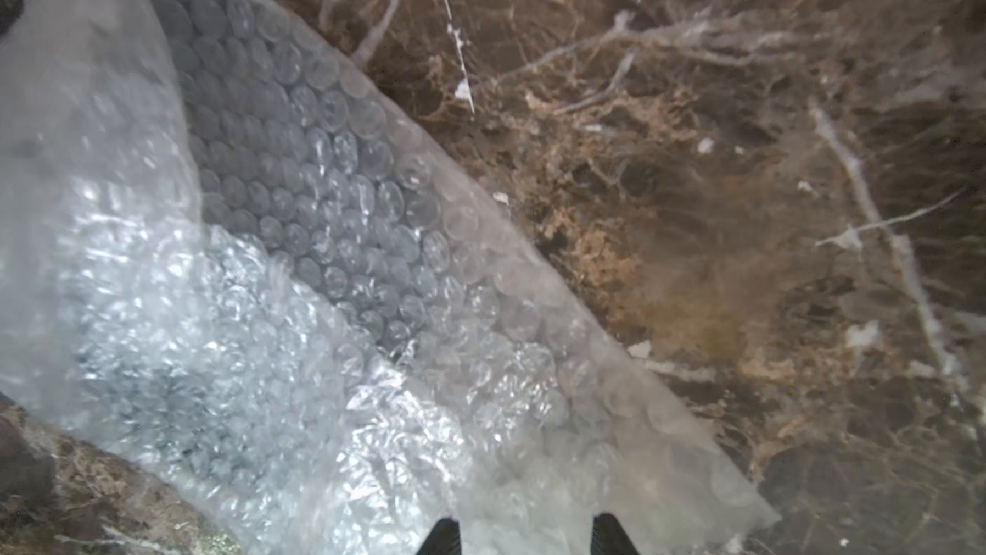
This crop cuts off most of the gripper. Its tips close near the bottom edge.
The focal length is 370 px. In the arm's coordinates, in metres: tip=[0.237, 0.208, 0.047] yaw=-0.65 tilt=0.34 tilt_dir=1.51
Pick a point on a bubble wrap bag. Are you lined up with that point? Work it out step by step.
Bubble wrap bag: pixel (335, 352)
Spot straight below the gripper: (548, 457)
Error right in the image ≈ -0.071 m
Error up in the image ≈ 0.036 m
Image right, in the arm's axes = (cos(yaw), sin(yaw)) = (cos(-0.65), sin(-0.65)) = (0.796, -0.605)
Image up, in the arm's axes = (-sin(yaw), cos(yaw)) = (0.605, 0.796)
Move = error right · image right + error up · image up = -0.071 · (0.796, -0.605) + 0.036 · (0.605, 0.796) = (-0.035, 0.072) m
New position = tip + move = (0.237, 0.208) + (-0.035, 0.072) = (0.202, 0.280) m
Distance to move = √((-0.035)² + 0.072²) = 0.080 m
Lined up (within 0.02 m)? 0.080 ≥ 0.02, so no
